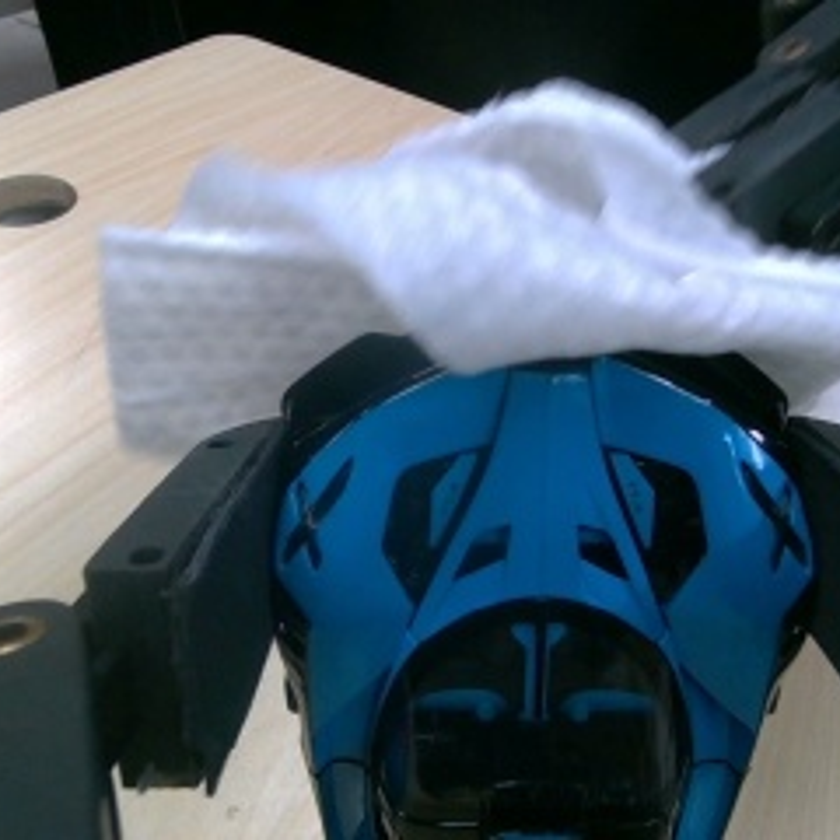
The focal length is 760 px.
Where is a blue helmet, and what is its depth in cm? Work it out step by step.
Location: (540, 565)
Opposite edges: (278, 588), (803, 588)
Size in the image = 803 - 278 = 525 px
Real size ~ 5.8 cm
Depth = focal length * real size / size in the image = 760 * 5.8 / 525 = 8.4 cm
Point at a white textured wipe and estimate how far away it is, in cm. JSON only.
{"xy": [526, 239], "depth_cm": 8.7}
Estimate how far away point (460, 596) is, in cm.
8.1
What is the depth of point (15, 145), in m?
0.42
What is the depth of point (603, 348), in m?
0.08
